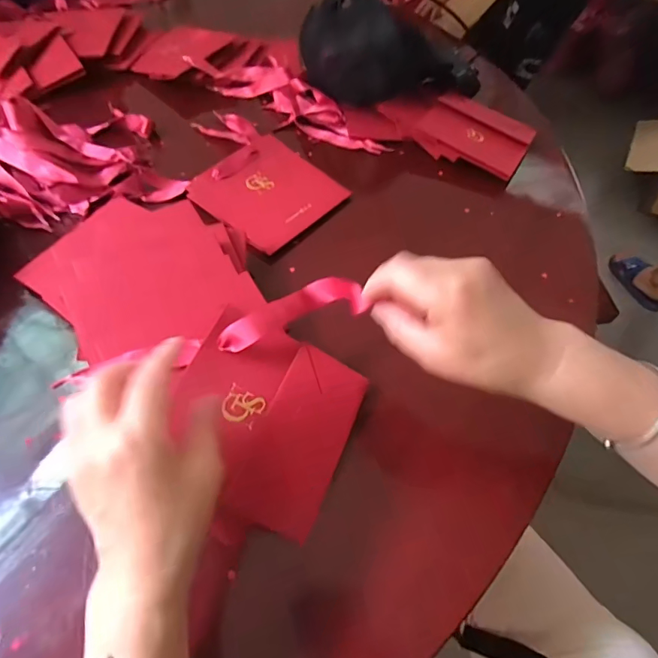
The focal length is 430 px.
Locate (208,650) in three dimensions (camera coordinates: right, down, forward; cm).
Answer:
(-8.6, 22.9, 30.4)

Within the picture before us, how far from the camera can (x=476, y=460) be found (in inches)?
14.33

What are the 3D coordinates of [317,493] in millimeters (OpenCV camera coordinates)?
(-9, 124, 323)

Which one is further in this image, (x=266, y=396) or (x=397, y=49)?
(x=397, y=49)

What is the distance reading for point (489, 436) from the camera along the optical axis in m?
0.366

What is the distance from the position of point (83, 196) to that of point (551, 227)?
0.544 m

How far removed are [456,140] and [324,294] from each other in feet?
1.154

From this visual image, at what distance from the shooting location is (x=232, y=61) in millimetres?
671

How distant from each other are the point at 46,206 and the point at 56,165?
4.9cm

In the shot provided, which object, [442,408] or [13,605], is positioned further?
[442,408]

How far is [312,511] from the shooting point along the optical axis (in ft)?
1.046

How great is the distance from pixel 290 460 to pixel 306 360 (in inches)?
3.15

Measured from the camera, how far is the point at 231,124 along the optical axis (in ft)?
1.987

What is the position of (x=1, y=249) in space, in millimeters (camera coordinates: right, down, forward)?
(-384, -93, 502)

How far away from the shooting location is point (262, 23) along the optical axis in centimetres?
119.4

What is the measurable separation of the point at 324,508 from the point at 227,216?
0.324 meters

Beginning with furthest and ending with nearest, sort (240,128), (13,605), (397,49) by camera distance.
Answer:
(240,128), (397,49), (13,605)

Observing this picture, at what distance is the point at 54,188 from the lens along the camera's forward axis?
0.496 meters

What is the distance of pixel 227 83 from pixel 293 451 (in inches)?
23.04

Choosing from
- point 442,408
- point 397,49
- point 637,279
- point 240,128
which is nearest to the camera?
point 442,408

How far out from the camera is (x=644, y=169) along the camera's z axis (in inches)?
74.11

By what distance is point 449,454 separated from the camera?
0.372 m

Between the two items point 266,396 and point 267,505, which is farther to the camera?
point 266,396
